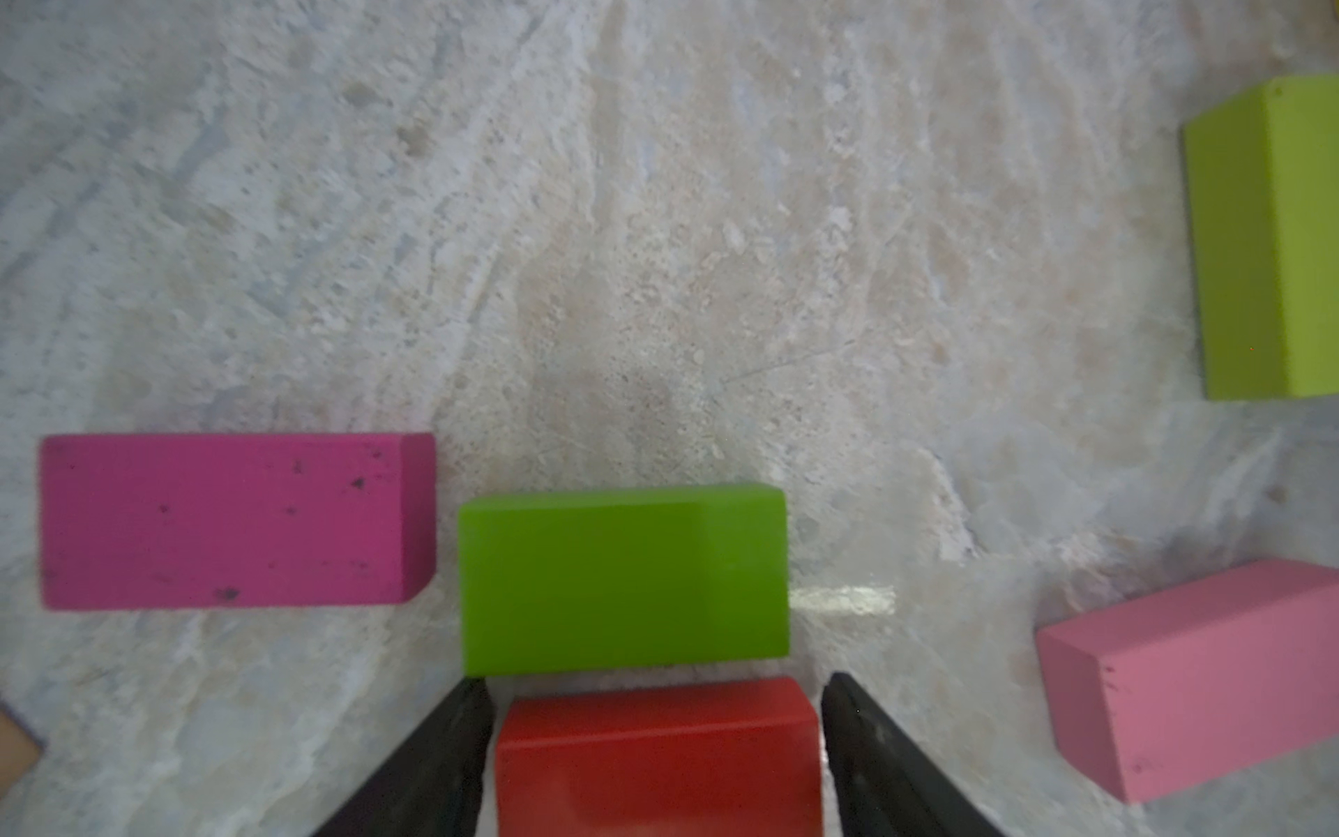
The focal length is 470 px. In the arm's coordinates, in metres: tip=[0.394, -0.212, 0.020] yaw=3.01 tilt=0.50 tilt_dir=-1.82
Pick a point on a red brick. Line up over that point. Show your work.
Red brick: at (656, 757)
Where the gripper would land: (660, 691)
Error right in the picture ≈ -0.001 m
Error up in the picture ≈ -0.007 m
Picture right, in the arm's axes = (cos(yaw), sin(yaw)) = (cos(3.01), sin(3.01)) = (-0.991, 0.131)
Picture up, in the arm's axes = (-sin(yaw), cos(yaw)) = (-0.131, -0.991)
Move = error right * picture right + error up * picture up = -0.001 * (-0.991, 0.131) + (-0.007) * (-0.131, -0.991) = (0.002, 0.007) m
New position = tip + move = (0.394, -0.212) + (0.002, 0.007) = (0.396, -0.205) m
Length of the move = sqrt(0.002^2 + 0.007^2) = 0.007 m
Already lined up (within 0.02 m)? 0.007 < 0.02, so yes
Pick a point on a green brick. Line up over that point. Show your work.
Green brick: at (623, 579)
Where the gripper would land: (660, 691)
Error right in the picture ≈ -0.007 m
Error up in the picture ≈ 0.023 m
Picture right, in the arm's axes = (cos(yaw), sin(yaw)) = (cos(3.01), sin(3.01)) = (-0.991, 0.131)
Picture up, in the arm's axes = (-sin(yaw), cos(yaw)) = (-0.131, -0.991)
Move = error right * picture right + error up * picture up = -0.007 * (-0.991, 0.131) + 0.023 * (-0.131, -0.991) = (0.004, -0.024) m
New position = tip + move = (0.394, -0.212) + (0.004, -0.024) = (0.398, -0.236) m
Length of the move = sqrt(0.004^2 + (-0.024)^2) = 0.024 m
Already lined up (within 0.02 m)? 0.024 >= 0.02, so no
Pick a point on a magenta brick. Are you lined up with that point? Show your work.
Magenta brick: at (225, 522)
Where the gripper would land: (660, 691)
Error right in the picture ≈ -0.075 m
Error up in the picture ≈ 0.034 m
Picture right, in the arm's axes = (cos(yaw), sin(yaw)) = (cos(3.01), sin(3.01)) = (-0.991, 0.131)
Picture up, in the arm's axes = (-sin(yaw), cos(yaw)) = (-0.131, -0.991)
Move = error right * picture right + error up * picture up = -0.075 * (-0.991, 0.131) + 0.034 * (-0.131, -0.991) = (0.070, -0.044) m
New position = tip + move = (0.394, -0.212) + (0.070, -0.044) = (0.464, -0.256) m
Length of the move = sqrt(0.070^2 + (-0.044)^2) = 0.083 m
Lined up (within 0.02 m)? 0.083 >= 0.02, so no
